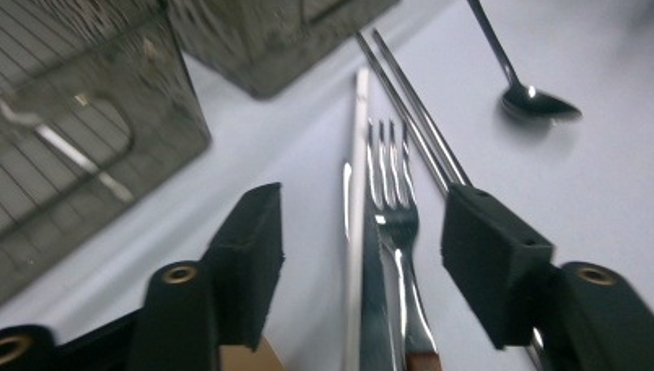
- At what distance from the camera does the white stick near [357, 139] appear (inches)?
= 7.7
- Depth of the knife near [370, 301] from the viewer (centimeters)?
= 14.3
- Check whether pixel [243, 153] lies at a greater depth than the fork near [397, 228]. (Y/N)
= Y
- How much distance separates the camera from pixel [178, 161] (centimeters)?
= 17.4
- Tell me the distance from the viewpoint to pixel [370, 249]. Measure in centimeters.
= 15.5
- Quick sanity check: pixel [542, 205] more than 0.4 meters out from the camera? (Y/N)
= N
